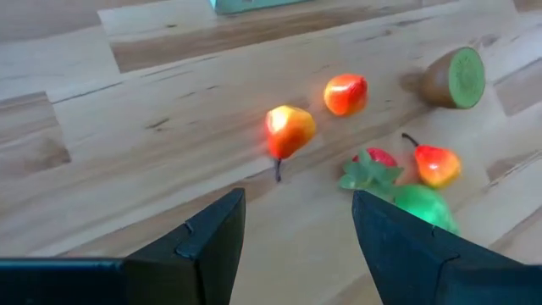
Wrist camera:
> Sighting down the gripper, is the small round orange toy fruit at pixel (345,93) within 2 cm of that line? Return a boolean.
false
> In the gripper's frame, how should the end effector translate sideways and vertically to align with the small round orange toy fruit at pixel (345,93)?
Aligning the claw with the small round orange toy fruit at pixel (345,93) in the tool frame takes 3.9 cm to the right and 3.1 cm up.
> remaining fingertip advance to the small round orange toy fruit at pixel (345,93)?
The small round orange toy fruit at pixel (345,93) lies ahead of the gripper tips, along the gripper axis, by 9.4 cm.
